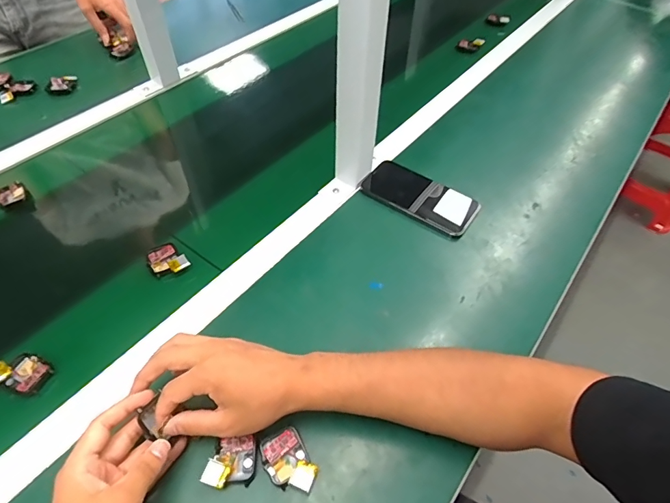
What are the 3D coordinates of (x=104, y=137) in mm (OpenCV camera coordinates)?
(-595, -293, 1092)

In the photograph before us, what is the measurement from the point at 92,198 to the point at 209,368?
40.31 inches

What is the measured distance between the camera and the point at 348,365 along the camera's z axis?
37.8cm

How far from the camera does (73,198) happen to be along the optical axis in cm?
113.5

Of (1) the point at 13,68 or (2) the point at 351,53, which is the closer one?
(2) the point at 351,53

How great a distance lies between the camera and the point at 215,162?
3.056 feet

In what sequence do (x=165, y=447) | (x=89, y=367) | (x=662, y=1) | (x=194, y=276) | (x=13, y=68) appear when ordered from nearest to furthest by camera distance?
(x=165, y=447) < (x=89, y=367) < (x=194, y=276) < (x=13, y=68) < (x=662, y=1)

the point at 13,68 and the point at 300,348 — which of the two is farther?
the point at 13,68

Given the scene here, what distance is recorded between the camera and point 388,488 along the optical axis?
1.229ft

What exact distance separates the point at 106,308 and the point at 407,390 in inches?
13.63

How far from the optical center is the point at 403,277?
1.675 ft

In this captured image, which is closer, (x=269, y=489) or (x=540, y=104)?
(x=269, y=489)

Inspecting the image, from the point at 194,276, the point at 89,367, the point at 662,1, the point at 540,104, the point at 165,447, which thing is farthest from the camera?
the point at 662,1

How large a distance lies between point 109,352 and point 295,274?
21.9 centimetres

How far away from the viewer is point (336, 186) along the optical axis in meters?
0.607

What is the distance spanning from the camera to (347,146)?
0.565m

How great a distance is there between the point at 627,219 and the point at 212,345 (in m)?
1.462

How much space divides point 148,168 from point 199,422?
1038 mm

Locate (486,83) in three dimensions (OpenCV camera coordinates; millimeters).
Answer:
(269, -298, 751)

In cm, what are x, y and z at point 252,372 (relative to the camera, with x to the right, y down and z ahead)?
(-6.9, 10.2, 35.6)

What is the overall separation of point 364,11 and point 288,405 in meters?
0.384

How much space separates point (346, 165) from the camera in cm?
58.7

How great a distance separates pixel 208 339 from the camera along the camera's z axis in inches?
14.99
